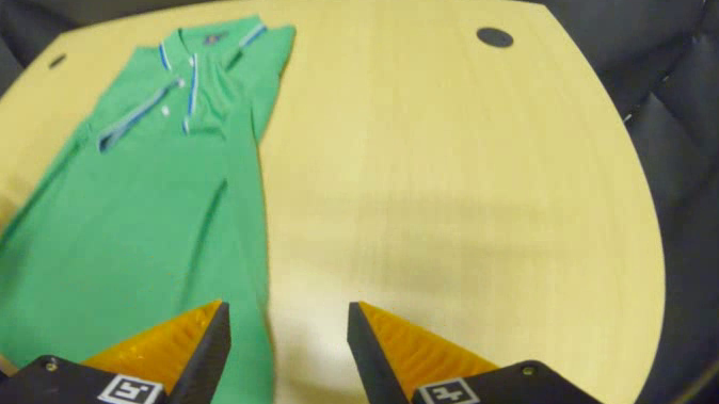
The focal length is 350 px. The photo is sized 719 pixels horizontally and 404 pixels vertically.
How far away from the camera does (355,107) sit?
0.353 m

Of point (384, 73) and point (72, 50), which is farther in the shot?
point (72, 50)

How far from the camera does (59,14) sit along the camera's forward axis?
1.496 ft

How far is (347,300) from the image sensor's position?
0.835 ft

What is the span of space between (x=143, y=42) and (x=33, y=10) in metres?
0.460

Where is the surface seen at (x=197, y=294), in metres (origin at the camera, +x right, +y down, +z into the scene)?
(-0.127, 0.091, 0.250)

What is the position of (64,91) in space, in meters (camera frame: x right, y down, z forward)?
(-0.507, -0.205, 0.403)

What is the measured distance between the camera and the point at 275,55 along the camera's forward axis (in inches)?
15.57

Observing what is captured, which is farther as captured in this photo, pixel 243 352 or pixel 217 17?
pixel 217 17

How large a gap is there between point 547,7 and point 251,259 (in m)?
0.678

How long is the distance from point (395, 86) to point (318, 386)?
342mm

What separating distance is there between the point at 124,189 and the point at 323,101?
24.4 centimetres

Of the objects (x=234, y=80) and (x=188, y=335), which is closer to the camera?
(x=188, y=335)

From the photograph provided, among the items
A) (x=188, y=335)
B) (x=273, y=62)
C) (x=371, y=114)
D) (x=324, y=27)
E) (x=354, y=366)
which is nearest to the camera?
(x=188, y=335)

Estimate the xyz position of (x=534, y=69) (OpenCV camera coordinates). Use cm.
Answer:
(24.1, -18.2, 38.0)

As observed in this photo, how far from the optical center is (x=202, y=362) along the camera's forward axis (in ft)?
0.314

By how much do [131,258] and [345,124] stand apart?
0.848 ft

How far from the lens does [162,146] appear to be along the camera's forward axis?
1.077 ft

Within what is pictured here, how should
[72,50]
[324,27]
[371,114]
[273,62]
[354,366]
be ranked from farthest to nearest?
[72,50] > [324,27] > [273,62] > [371,114] > [354,366]

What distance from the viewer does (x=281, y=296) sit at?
255 mm

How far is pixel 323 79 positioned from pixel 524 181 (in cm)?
25.6

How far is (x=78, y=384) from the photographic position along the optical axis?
55 millimetres

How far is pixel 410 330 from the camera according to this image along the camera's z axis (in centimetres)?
12.8
